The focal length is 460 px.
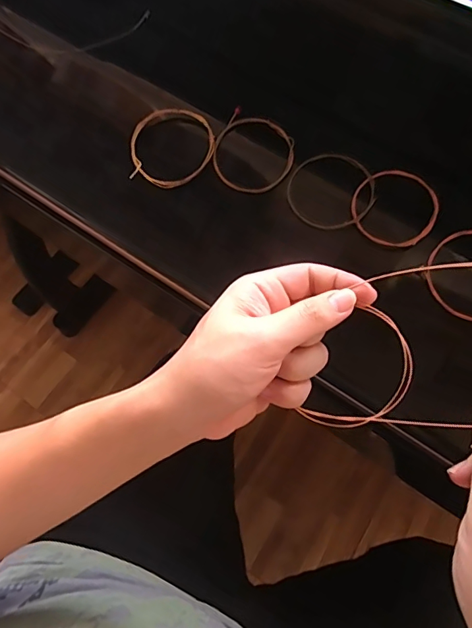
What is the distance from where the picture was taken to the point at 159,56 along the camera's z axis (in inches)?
20.45

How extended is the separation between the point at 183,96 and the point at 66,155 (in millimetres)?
1322

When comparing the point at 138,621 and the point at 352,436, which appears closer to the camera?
the point at 138,621

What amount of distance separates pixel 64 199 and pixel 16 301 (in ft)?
2.559

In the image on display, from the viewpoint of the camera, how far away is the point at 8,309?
1.176 metres

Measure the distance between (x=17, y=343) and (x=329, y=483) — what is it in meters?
0.832

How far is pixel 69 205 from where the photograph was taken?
5.955 ft

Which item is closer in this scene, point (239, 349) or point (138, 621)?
point (239, 349)

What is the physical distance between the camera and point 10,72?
1.710 m

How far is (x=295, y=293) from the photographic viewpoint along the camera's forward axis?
26.4cm

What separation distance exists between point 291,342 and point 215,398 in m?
0.048

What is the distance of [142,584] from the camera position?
1.330 ft

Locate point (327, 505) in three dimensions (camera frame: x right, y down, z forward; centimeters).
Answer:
(20.3, 42.4, 100.5)

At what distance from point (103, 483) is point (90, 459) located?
27 mm

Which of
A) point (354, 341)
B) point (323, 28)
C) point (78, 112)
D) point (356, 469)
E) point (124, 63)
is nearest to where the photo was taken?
point (124, 63)

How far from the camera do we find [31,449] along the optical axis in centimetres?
25.6

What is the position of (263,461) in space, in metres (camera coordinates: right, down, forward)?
(0.062, 0.336, 1.039)

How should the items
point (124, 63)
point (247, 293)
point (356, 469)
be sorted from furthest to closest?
1. point (356, 469)
2. point (124, 63)
3. point (247, 293)

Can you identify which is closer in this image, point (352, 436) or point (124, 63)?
point (124, 63)

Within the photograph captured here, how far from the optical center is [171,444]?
0.257m

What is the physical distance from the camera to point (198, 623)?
362mm

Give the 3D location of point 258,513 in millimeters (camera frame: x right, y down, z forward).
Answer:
(50, 436, 995)

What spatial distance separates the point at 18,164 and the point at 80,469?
5.831 feet
